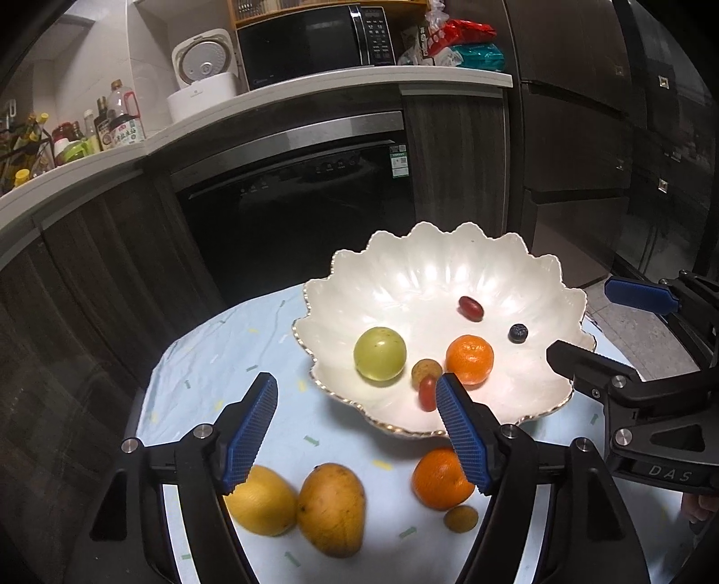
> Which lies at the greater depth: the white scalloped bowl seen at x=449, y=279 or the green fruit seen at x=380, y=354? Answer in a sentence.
The white scalloped bowl is the farther one.
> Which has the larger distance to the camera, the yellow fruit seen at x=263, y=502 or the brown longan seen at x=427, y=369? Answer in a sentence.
The brown longan is deeper.
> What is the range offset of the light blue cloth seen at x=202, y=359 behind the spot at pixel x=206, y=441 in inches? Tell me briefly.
Close to 9.7 in.
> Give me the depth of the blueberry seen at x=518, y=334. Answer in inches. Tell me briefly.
9.7 in or so.
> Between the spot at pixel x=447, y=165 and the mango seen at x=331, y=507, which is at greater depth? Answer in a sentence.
The spot at pixel x=447, y=165 is deeper.
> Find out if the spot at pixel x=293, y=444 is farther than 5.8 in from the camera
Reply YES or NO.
YES
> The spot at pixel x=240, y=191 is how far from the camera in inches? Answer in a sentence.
It's about 22.9 in away.
